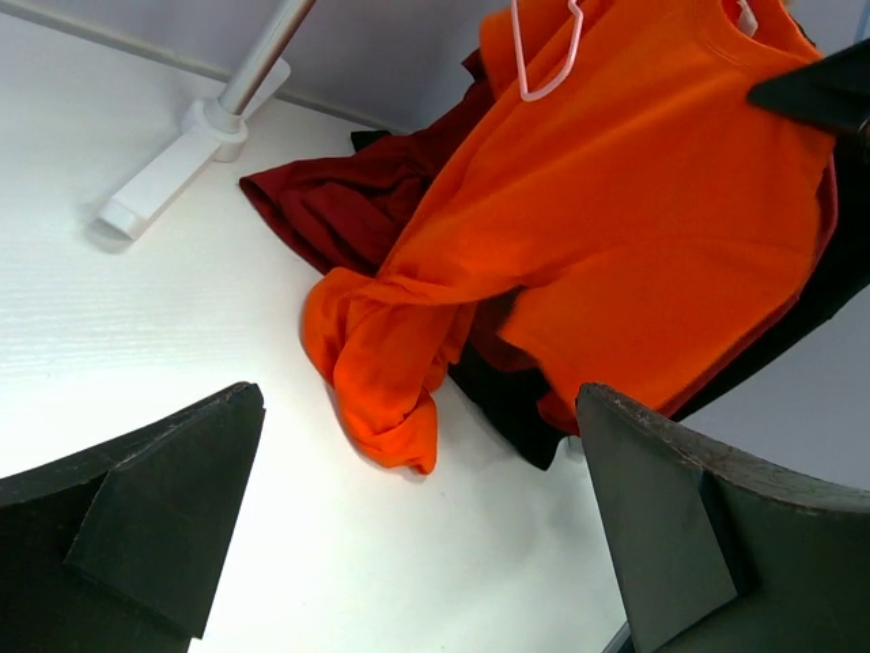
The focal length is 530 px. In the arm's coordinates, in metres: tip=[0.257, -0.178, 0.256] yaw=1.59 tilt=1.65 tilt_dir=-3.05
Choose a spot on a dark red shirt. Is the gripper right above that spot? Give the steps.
Dark red shirt: at (341, 204)
Spot straight below the gripper: (145, 615)
Offset right in the image ≈ 0.038 m
Offset up in the image ≈ 0.392 m
Image right, in the arm's axes = (cos(yaw), sin(yaw)) = (cos(1.59), sin(1.59)) = (-0.019, 1.000)
Image up, in the arm's axes = (-sin(yaw), cos(yaw)) = (-1.000, -0.019)
Move = offset right · image right + offset up · image up = 0.038 · (-0.019, 1.000) + 0.392 · (-1.000, -0.019) = (-0.393, 0.031) m
Goal = tip + move = (0.257, -0.178) + (-0.393, 0.031) = (-0.136, -0.147) m
Length of the move = √((-0.393)² + 0.031²) = 0.394 m
Lined up (within 0.02 m)? 0.394 ≥ 0.02, so no
